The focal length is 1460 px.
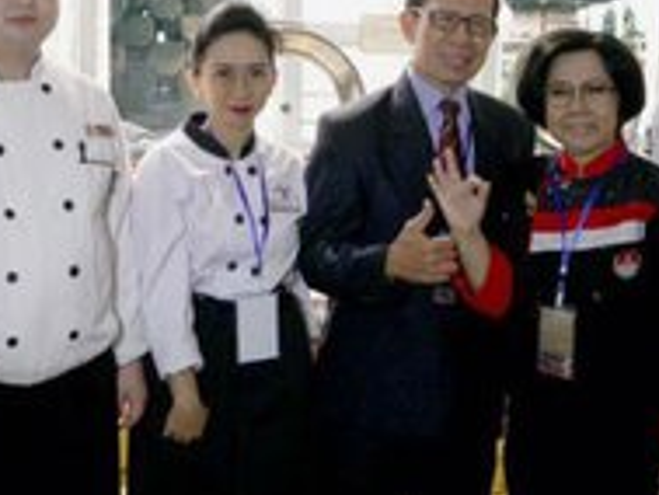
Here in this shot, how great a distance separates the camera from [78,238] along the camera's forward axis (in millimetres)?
2587

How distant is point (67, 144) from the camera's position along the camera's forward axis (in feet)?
8.55

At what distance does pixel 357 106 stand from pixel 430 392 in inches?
23.3

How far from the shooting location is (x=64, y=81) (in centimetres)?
267

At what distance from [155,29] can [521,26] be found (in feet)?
4.54

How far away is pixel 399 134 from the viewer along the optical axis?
2910mm

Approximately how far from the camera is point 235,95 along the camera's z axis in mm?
2831

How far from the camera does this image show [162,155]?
2876mm

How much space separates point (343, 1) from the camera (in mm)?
5466

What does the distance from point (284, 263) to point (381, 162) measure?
11.2 inches

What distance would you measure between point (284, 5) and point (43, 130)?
289cm

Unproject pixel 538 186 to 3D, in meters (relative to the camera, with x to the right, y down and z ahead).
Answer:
(0.40, -0.12, 2.83)

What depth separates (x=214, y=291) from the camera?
9.49 ft

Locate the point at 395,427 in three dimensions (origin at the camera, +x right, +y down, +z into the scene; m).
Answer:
(0.13, 0.35, 2.87)

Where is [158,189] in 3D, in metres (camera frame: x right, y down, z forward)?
(-0.33, -0.11, 2.83)

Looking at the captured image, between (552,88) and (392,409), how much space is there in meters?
0.69

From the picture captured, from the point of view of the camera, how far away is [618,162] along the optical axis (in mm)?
2758
